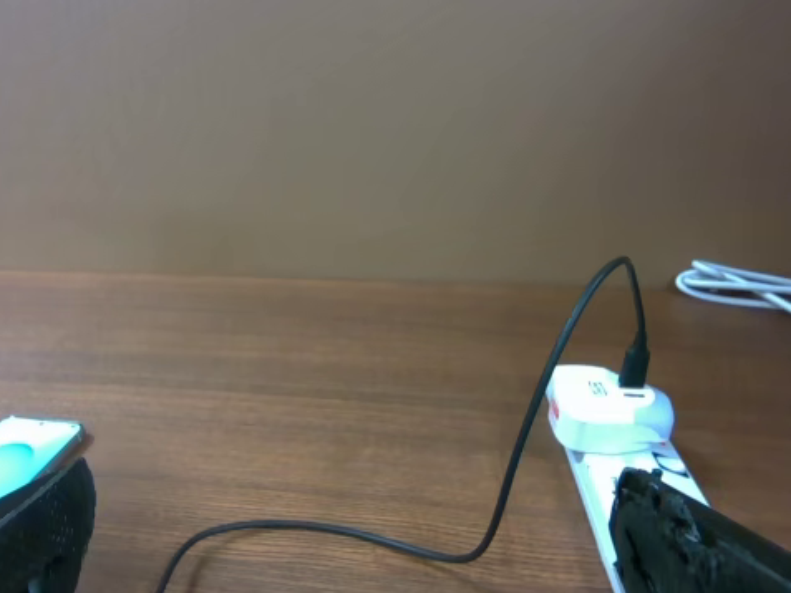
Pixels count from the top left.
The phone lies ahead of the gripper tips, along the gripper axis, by 0.22 m.
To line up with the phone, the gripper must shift left.
